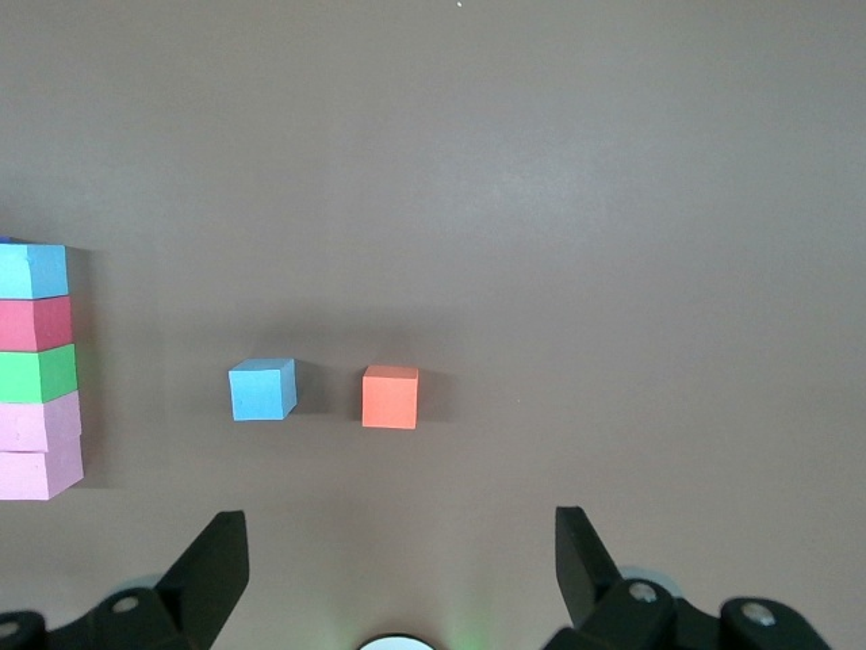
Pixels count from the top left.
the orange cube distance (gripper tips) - 43.5 cm.
